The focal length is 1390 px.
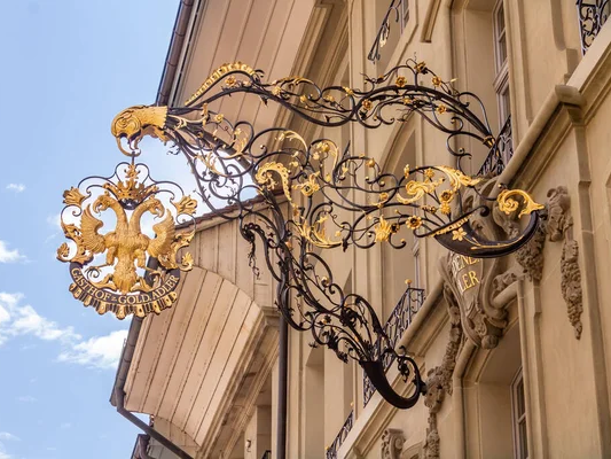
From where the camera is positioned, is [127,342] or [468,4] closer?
[468,4]

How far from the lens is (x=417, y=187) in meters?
9.51

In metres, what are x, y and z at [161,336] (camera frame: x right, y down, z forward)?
(-2.50, 1.85, 23.99)

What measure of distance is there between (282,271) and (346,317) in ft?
2.65

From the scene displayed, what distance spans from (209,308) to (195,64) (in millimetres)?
4550

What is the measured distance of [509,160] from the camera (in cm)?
1048

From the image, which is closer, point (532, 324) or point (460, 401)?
point (532, 324)

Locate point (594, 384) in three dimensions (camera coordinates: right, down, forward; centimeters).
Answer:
(171, 92, 825)

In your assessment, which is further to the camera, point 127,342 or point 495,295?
point 127,342

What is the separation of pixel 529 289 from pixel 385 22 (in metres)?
6.45

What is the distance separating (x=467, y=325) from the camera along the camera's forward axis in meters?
10.6

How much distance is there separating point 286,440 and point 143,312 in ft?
32.7

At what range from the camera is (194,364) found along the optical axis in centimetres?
2442

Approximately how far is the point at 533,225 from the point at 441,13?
4466 mm

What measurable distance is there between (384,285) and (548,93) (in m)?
5.29

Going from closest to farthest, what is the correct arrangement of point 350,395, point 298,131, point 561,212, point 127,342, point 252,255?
point 561,212 → point 252,255 → point 350,395 → point 298,131 → point 127,342

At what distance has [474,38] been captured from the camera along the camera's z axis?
12486mm

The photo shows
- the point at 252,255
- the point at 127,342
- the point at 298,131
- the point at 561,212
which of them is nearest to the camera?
the point at 561,212

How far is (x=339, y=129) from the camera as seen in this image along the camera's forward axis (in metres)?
18.4

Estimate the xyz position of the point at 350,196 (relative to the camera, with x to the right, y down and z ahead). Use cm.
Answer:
(53, -39, 1651)

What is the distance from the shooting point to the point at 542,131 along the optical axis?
364 inches

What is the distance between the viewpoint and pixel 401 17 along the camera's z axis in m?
15.1

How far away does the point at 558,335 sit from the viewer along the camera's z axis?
29.4 feet
